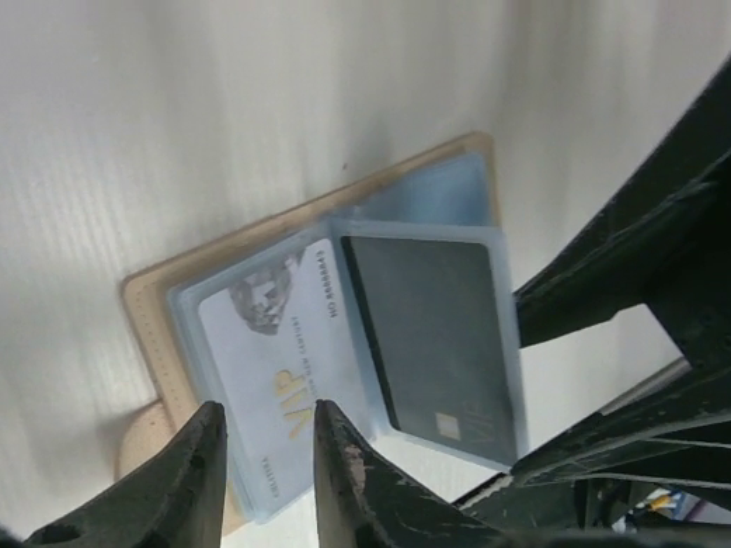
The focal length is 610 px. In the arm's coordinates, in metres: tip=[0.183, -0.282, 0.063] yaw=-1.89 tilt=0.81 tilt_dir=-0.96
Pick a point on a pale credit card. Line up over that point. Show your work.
Pale credit card: pixel (272, 319)
Going straight down, the gripper lands at: (186, 364)
Gap right in the picture ≈ 0.033 m
Gap up in the picture ≈ 0.010 m
Picture right, in the arm's axes = (cos(yaw), sin(yaw)) = (cos(-1.89), sin(-1.89)) = (-0.314, -0.949)
Picture up, in the arm's axes = (-sin(yaw), cos(yaw)) = (0.949, -0.314)
Move = gap right * picture right + gap up * picture up = 0.033 * (-0.314, -0.949) + 0.010 * (0.949, -0.314) = (-0.001, -0.034) m
Goal = tip + move = (0.183, -0.282) + (-0.001, -0.034) = (0.182, -0.316) m
Distance to move = sqrt((-0.001)^2 + (-0.034)^2) = 0.034 m
Lined up to begin with (within 0.02 m)? 0.034 >= 0.02, so no
